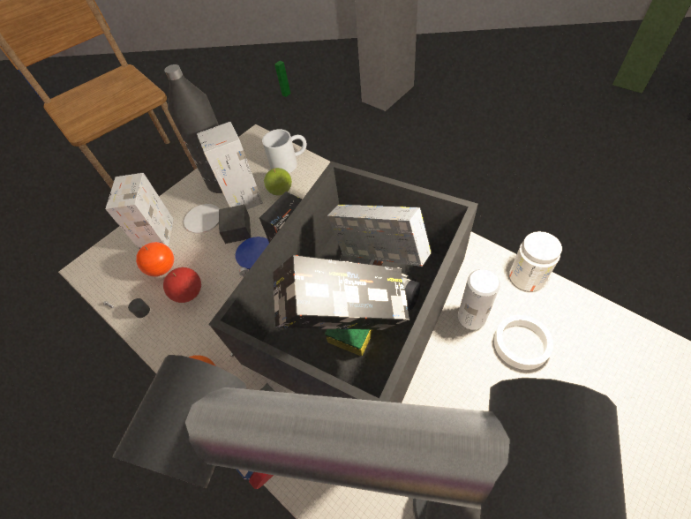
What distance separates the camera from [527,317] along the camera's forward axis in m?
0.760

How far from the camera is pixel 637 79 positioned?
2.185 metres

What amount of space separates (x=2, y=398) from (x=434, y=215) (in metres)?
1.756

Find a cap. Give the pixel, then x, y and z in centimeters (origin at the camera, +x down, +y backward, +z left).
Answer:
[138,308], at (10.0, -84.4, 42.3)

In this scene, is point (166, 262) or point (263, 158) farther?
point (263, 158)

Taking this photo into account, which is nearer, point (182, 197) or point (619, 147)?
point (182, 197)

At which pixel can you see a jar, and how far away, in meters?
(535, 261), 0.740 meters

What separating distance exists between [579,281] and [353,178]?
121.5 cm

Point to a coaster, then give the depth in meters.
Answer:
(202, 218), 1.006 meters

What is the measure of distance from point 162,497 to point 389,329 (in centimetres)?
104.4

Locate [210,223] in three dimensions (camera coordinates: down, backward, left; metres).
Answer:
(-0.086, -0.994, 0.325)

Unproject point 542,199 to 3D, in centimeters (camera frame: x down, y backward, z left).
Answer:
(-26.8, -186.2, -88.3)

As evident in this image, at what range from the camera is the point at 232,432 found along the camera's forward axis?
326mm

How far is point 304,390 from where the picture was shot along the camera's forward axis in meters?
0.690

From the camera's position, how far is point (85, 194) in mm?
2169

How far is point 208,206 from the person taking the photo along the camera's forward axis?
1.027 m

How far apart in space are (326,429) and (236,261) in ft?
2.207

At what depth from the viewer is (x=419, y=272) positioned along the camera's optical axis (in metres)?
0.861

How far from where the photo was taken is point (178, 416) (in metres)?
0.342

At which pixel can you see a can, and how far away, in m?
(478, 298), 0.685 m

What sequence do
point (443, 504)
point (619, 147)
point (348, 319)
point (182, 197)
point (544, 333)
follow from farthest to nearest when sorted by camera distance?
point (619, 147)
point (182, 197)
point (544, 333)
point (348, 319)
point (443, 504)
